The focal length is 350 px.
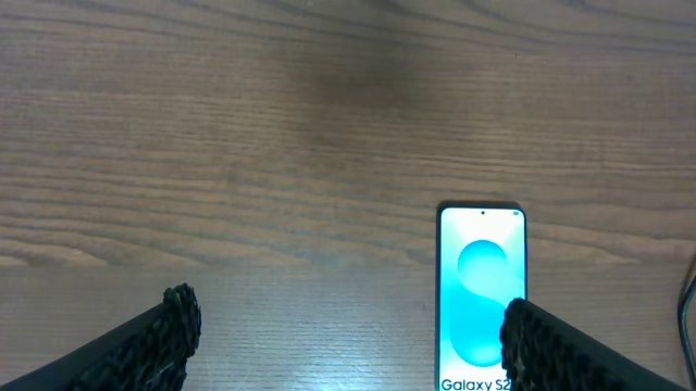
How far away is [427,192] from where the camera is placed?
30.0 cm

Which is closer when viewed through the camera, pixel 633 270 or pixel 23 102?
pixel 23 102

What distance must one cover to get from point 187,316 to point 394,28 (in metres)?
0.29

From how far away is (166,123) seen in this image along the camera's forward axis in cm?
29.1

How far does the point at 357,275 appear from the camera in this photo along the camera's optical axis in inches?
11.43

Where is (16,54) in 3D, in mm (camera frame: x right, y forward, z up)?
(-274, 288, 116)

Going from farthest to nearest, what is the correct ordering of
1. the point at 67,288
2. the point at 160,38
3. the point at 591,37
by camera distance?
1. the point at 591,37
2. the point at 160,38
3. the point at 67,288

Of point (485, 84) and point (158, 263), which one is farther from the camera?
point (485, 84)

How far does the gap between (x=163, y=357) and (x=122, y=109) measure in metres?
0.28

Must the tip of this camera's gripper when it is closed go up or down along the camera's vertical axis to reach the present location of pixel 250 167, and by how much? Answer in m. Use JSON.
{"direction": "up", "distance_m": 0.057}

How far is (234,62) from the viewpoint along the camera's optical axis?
0.980ft

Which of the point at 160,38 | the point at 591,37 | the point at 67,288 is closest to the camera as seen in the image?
the point at 67,288

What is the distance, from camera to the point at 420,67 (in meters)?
0.31

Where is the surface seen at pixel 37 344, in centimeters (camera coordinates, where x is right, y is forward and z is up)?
(-24.1, 26.9, -11.4)

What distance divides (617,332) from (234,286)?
1.069 ft

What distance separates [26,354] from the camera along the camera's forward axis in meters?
0.27

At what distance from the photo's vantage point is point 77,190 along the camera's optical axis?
0.28m

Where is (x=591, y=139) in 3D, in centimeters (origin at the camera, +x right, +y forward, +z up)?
(21.6, 31.5, 5.1)

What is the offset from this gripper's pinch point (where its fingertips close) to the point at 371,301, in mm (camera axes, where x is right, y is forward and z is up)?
(18, 194, -52)

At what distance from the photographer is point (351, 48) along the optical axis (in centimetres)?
30.7

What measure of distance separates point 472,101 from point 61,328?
1.254 ft

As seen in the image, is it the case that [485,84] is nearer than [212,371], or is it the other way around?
[212,371]

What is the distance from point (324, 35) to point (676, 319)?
0.39 metres

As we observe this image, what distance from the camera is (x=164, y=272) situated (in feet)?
0.92

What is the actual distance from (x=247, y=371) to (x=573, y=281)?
28.2 centimetres

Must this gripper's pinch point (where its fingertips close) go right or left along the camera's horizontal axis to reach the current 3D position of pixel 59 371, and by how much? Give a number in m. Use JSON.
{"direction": "left", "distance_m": 0.048}

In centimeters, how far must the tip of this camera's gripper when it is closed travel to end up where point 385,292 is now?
20.3
